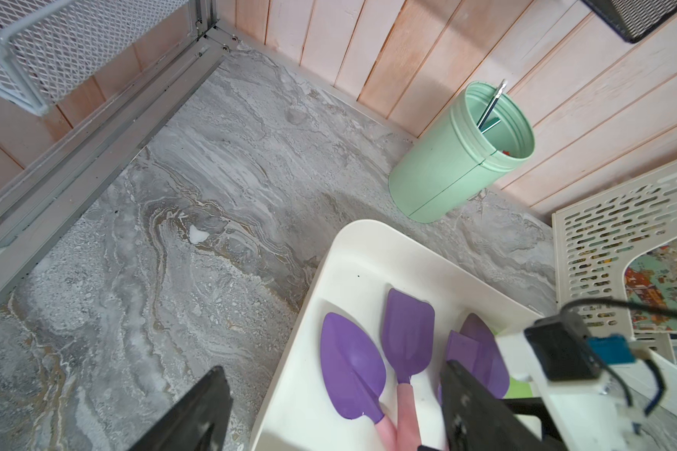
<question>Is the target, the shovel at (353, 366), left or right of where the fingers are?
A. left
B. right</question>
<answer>B.</answer>
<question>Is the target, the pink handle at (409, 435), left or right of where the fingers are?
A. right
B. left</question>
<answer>A.</answer>
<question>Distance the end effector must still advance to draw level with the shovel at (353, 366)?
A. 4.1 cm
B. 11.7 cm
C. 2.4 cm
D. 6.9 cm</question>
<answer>B.</answer>
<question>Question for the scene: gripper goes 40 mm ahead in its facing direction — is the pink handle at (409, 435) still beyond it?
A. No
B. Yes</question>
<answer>B.</answer>
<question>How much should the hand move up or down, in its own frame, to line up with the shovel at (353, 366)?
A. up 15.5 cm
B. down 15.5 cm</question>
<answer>B.</answer>
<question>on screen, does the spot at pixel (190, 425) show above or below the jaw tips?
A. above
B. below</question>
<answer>B.</answer>
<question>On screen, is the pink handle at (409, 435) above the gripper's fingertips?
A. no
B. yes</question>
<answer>A.</answer>
